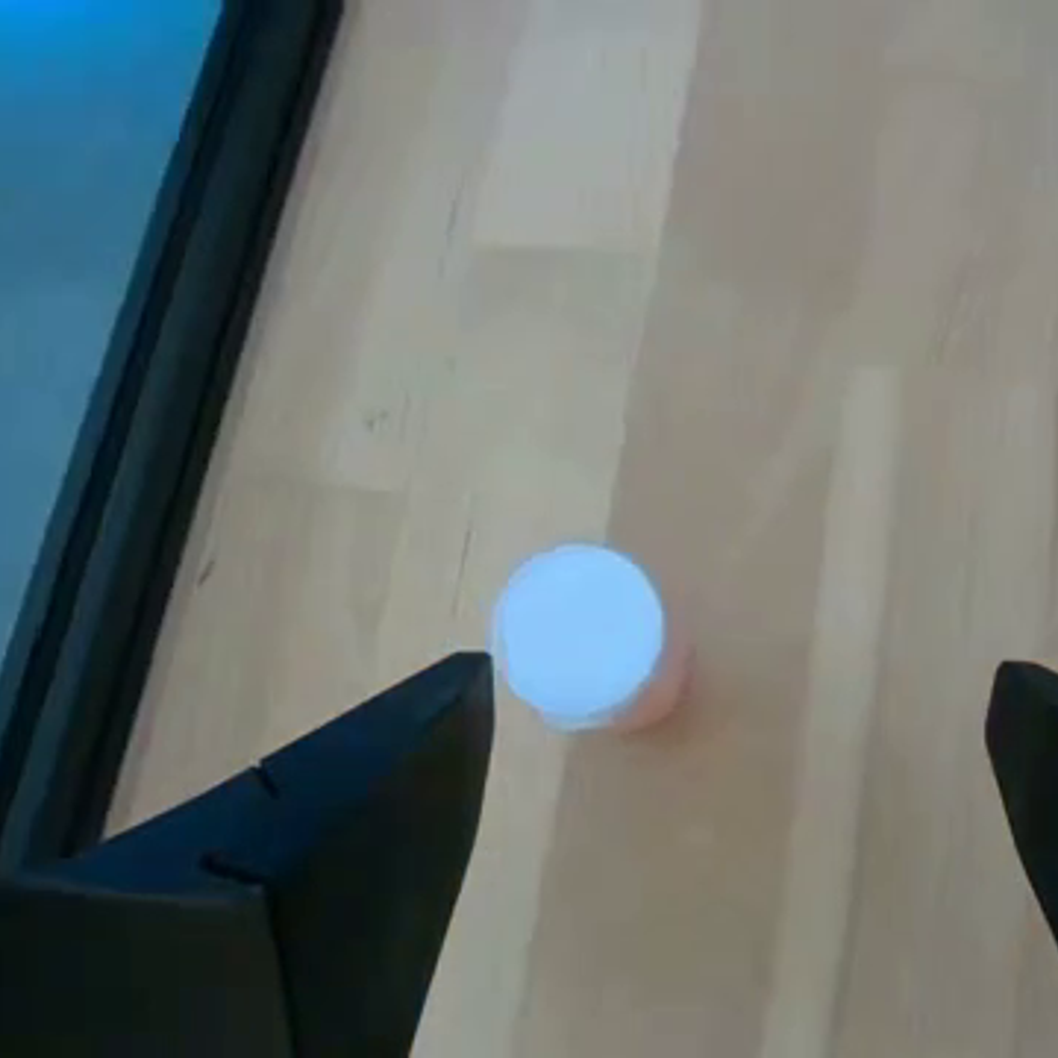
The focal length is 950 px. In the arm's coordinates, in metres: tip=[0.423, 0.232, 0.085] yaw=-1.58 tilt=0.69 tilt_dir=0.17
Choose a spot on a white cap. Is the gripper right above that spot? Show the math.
White cap: pixel (583, 639)
Going straight down, the gripper lands at: (775, 770)
Error right in the picture ≈ -0.025 m
Error up in the picture ≈ 0.014 m
Picture right, in the arm's axes = (cos(yaw), sin(yaw)) = (cos(-1.58), sin(-1.58)) = (-0.009, -1.000)
Picture up, in the arm's axes = (-sin(yaw), cos(yaw)) = (1.000, -0.009)
Move = error right * picture right + error up * picture up = -0.025 * (-0.009, -1.000) + 0.014 * (1.000, -0.009) = (0.014, 0.025) m
Target = tip + move = (0.423, 0.232) + (0.014, 0.025) = (0.437, 0.257) m
Length of the move = sqrt(0.014^2 + 0.025^2) = 0.029 m
Lined up (within 0.02 m)? 0.029 >= 0.02, so no
